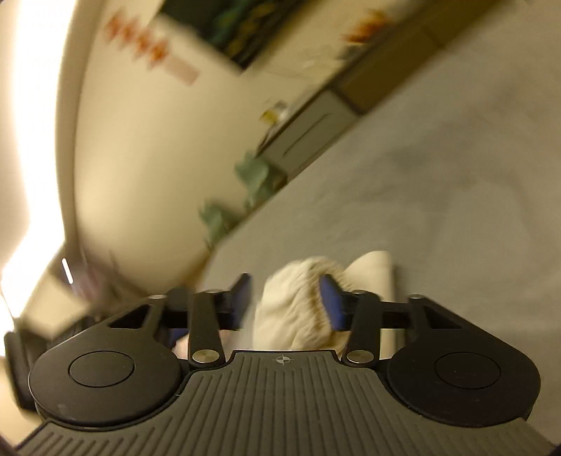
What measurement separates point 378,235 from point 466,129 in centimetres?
15.4

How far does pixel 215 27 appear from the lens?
1.271 meters

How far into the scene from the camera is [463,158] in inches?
8.14

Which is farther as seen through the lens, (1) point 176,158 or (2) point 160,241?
(2) point 160,241

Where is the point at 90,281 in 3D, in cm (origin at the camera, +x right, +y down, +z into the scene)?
(-348.8, 97.8, 362.3)

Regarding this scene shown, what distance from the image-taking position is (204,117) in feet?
6.179

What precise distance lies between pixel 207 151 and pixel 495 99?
217.7 centimetres

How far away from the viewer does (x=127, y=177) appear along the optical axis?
99.15 inches

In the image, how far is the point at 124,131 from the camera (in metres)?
2.110

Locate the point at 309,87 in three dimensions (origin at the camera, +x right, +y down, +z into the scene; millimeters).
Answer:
(136, -820, 1399)

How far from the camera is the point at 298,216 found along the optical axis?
1.417 feet

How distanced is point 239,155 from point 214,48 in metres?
0.911

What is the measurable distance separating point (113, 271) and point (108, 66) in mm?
3884

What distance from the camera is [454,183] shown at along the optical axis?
20.2cm

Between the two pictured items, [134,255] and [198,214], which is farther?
[134,255]

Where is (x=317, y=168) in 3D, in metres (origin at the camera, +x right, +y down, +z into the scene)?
(0.058, -0.111, 0.490)

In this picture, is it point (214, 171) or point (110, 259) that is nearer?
point (214, 171)

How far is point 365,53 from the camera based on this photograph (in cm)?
103.0

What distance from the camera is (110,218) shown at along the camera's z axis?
317.8cm

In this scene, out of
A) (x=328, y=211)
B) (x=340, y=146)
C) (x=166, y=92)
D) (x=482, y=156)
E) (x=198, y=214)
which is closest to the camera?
(x=482, y=156)

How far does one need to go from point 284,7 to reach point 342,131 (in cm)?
84.3

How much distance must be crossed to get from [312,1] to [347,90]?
0.672m

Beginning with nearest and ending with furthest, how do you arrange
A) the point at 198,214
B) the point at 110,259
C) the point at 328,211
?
1. the point at 328,211
2. the point at 198,214
3. the point at 110,259
